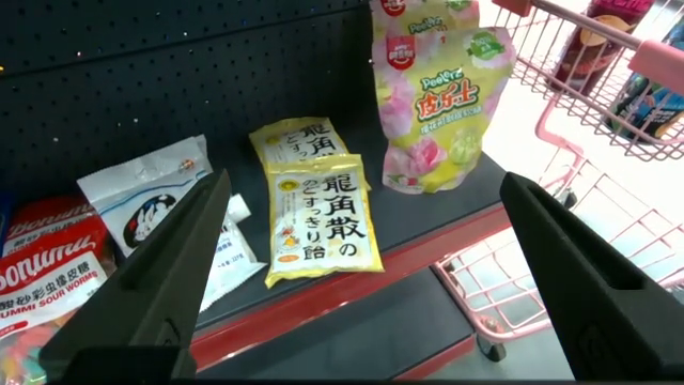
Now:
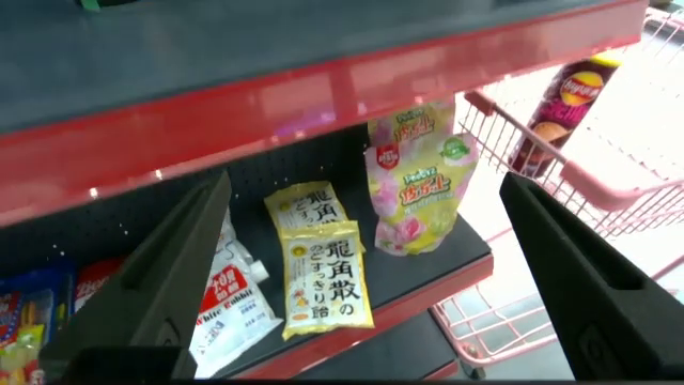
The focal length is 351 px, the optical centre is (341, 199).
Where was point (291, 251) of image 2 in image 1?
[279, 186]
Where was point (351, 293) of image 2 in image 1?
[353, 231]
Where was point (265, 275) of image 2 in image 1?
[246, 213]
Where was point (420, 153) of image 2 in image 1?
[441, 50]
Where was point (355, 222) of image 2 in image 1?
[358, 156]
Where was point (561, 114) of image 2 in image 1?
[623, 2]
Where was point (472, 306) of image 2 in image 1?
[489, 276]
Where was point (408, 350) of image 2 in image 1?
[418, 323]
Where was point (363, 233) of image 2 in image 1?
[368, 170]
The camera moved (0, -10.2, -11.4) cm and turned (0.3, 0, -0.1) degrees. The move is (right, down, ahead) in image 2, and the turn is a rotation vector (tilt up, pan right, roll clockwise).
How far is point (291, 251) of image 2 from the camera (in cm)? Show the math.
In image 1: (279, 186)
Lens distortion: small
Without the rotation = (279, 186) rotated by (-0.3, 0, 0.1) degrees = (279, 188)
Disparity in y = 188 − 251 = -63 px
Pixels from centre = 188 − 199 = -11 px
Depth = (focal length × move down − pixels from centre × move ahead) / disparity = (351 × (-10.2) − (-11) × (-11.4)) / (-63) = (-3580.2 − 125.4) / (-63) = -3705.6 / (-63) = 58.8 cm
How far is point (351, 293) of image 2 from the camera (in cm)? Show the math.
In image 1: (353, 231)
Lens distortion: small
Without the rotation = (353, 231) rotated by (-0.3, 0, 0.1) degrees = (353, 233)
Disparity in y = 233 − 293 = -60 px
Pixels from centre = 233 − 199 = 34 px
Depth = (focal length × move down − pixels from centre × move ahead) / disparity = (351 × (-10.2) − 34 × (-11.4)) / (-60) = (-3580.2 − (-387.6)) / (-60) = -3192.6 / (-60) = 53.2 cm
